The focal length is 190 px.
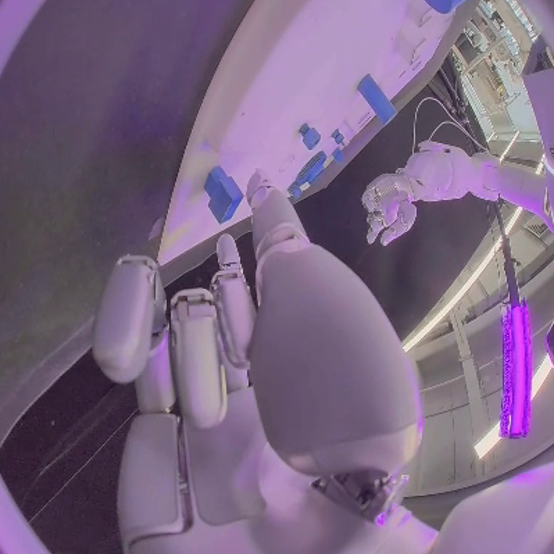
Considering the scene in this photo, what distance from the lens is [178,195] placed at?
0.105 metres

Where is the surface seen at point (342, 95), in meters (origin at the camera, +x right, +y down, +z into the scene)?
(0.054, -0.121, 0.122)

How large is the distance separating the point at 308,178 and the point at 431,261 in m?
1.237

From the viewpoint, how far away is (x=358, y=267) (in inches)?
43.37

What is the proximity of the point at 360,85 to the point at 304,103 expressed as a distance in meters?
0.068

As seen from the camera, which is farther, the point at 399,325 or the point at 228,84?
the point at 399,325

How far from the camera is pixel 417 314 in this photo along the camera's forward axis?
1.140m

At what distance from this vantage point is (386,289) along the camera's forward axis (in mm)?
1122

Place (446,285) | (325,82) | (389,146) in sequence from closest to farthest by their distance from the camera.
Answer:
(325,82) → (389,146) → (446,285)

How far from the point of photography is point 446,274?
3.344 ft

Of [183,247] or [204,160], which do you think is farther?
[183,247]

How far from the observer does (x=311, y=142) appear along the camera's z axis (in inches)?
4.69

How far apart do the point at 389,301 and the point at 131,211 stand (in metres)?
1.371

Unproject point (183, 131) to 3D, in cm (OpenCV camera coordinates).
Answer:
(-4.4, -5.4, 7.1)

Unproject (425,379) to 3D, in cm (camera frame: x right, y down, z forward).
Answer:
(222.0, 124.9, 212.3)

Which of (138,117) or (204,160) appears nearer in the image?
(138,117)

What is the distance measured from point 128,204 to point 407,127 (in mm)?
934

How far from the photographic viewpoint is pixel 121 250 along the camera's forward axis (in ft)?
0.317

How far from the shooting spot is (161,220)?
11.3 centimetres

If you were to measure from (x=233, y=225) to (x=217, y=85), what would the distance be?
0.214 m

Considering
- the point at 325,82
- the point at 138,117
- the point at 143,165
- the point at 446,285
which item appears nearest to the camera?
the point at 138,117

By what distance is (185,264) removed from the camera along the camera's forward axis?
0.770 feet

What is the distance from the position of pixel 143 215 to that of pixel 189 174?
3.4cm
